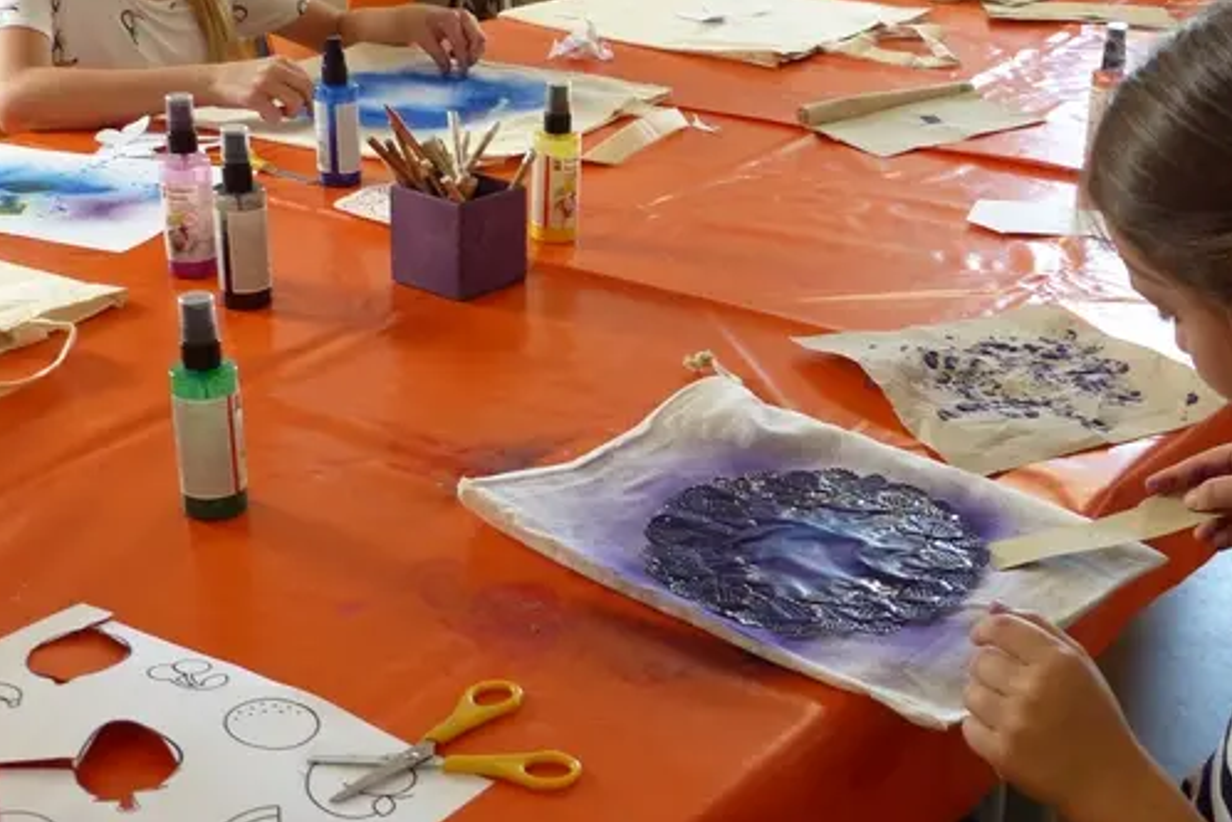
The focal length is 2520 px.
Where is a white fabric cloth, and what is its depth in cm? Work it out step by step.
Pixel: (782, 439)
Edges: (461, 484), (1089, 607)
Apparent size = √((1089 − 461)² + (607 − 484)²) = 640 px
Actual size ≈ 37.6 cm
Depth = focal length × actual size ÷ apparent size = 2520 × 37.6 ÷ 640 = 148.1 cm
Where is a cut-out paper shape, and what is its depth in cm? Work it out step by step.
Pixel: (815, 553)
Edges: (646, 543), (985, 563)
Apparent size = √((985 − 646)² + (563 − 543)²) = 340 px
Actual size ≈ 19.4 cm
Depth = focal length × actual size ÷ apparent size = 2520 × 19.4 ÷ 340 = 143.8 cm
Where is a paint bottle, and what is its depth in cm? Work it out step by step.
Pixel: (206, 417)
Edges: (194, 290), (218, 521)
Apparent size = √((218 − 194)² + (521 − 290)²) = 232 px
Actual size ≈ 13.1 cm
Depth = focal length × actual size ÷ apparent size = 2520 × 13.1 ÷ 232 = 142.3 cm
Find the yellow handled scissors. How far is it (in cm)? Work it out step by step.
Pixel: (466, 763)
Edges: (310, 763), (577, 758)
Apparent size = √((577 − 310)² + (763 − 758)²) = 267 px
Actual size ≈ 13.2 cm
Depth = focal length × actual size ÷ apparent size = 2520 × 13.2 ÷ 267 = 124.6 cm
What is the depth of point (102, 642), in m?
1.326
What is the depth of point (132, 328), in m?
1.708
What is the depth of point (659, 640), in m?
1.352
